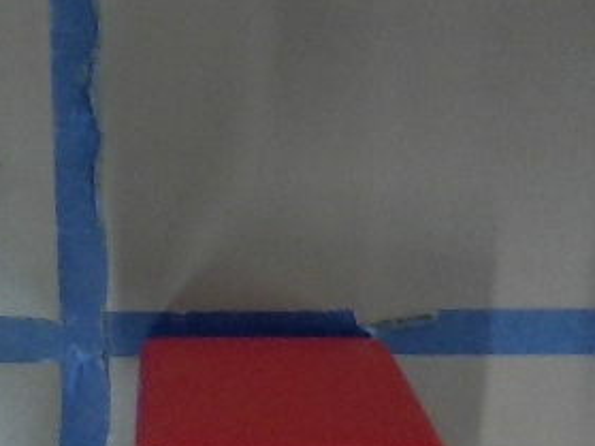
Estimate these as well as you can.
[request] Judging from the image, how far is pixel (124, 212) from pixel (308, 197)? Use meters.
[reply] Somewhere around 0.035 metres.
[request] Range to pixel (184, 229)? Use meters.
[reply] That's 0.192 metres.
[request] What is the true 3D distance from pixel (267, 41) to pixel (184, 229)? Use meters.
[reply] Somewhere around 0.038 metres.
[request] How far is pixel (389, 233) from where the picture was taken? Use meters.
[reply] Pixel (389, 233) sits about 0.197 metres away.
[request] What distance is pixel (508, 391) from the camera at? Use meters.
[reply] That's 0.208 metres.
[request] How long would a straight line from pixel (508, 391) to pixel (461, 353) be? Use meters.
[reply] It comes to 0.013 metres.
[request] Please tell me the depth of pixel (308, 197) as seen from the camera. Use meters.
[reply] About 0.193 metres.
